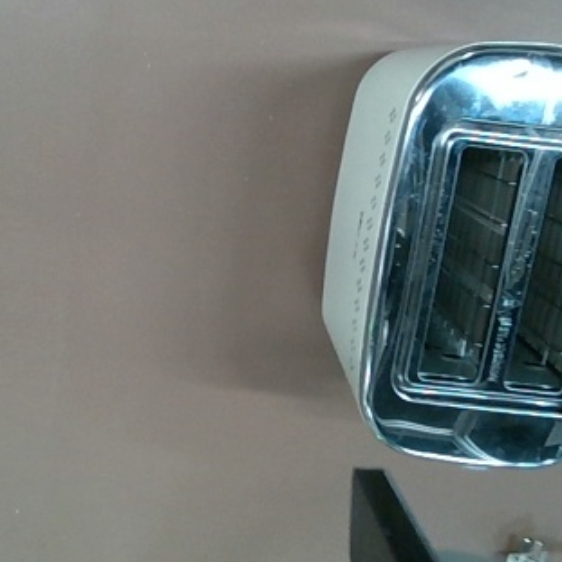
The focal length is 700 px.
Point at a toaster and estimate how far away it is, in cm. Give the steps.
Pixel: (505, 176)
Opposite edges: (447, 460), (531, 44)
Apparent span = √((531 - 447)² + (460 - 44)²) = 424 px
Physical span ≈ 25.0 cm
Depth = focal length · physical span / apparent span = 700 · 25.0 / 424 = 41.3 cm
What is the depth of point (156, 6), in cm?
54.3
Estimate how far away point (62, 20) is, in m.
0.55
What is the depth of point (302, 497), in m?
0.64
